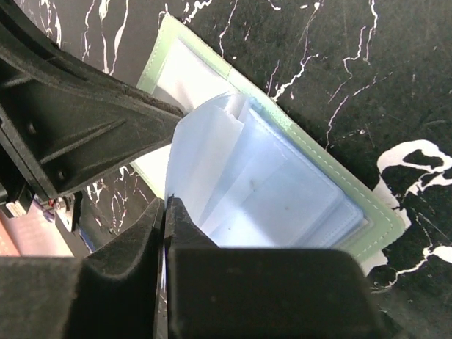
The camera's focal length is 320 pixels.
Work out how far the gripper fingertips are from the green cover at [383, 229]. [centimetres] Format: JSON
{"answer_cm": 9.1}
